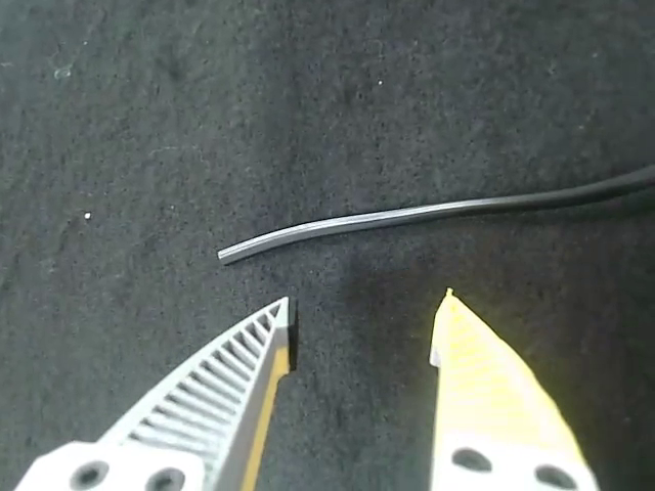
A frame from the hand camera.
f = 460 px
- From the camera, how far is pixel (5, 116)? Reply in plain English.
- Pixel (5, 116) sits 27.0cm from the camera.
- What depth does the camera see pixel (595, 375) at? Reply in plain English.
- Looking through the camera, pixel (595, 375) is about 14.3cm away.
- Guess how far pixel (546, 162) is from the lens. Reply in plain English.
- The range from the camera to pixel (546, 162) is 15.4cm.
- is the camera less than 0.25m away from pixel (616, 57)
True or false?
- true
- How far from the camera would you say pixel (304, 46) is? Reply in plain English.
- Pixel (304, 46) is at a depth of 19.4cm.
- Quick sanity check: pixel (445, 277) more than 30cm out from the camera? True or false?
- false
